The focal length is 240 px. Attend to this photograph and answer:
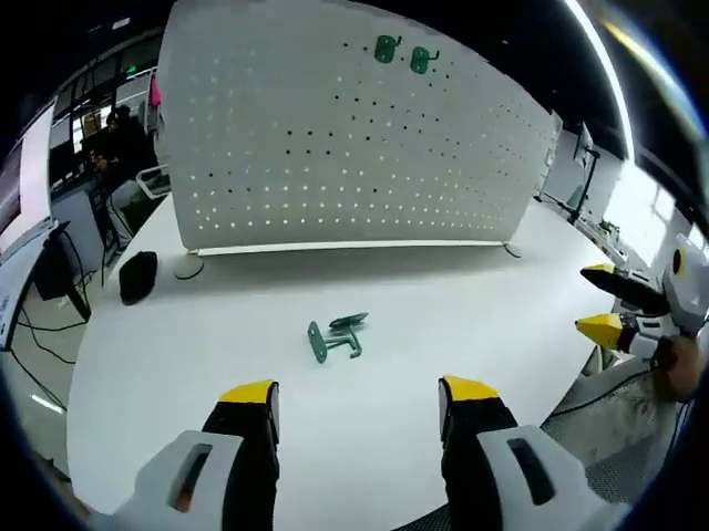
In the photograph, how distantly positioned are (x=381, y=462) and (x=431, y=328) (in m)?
0.173

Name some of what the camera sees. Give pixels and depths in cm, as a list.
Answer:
- green hook (318, 342): 21.8 cm
- pegboard (332, 144): 27.1 cm
- white table (465, 299): 33.0 cm

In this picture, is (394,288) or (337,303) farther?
(394,288)

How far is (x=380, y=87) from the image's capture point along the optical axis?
0.233 m

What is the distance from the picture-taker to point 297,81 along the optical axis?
0.663 ft

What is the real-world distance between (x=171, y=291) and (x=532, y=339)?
0.530 meters

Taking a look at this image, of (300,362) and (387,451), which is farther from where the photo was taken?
(300,362)

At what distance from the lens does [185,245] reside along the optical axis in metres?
0.289

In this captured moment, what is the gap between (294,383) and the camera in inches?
7.70

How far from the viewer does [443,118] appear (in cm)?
28.0

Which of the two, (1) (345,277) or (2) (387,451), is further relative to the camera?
(1) (345,277)

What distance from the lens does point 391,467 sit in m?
0.143

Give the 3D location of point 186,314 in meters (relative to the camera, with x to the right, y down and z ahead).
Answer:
(-0.204, 0.051, 0.225)

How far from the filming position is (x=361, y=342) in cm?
24.6

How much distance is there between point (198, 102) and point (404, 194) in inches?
12.96

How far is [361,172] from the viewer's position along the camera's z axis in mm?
310

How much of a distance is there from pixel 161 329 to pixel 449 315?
14.53 inches

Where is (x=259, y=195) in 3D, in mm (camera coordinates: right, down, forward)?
(-130, -104, 286)
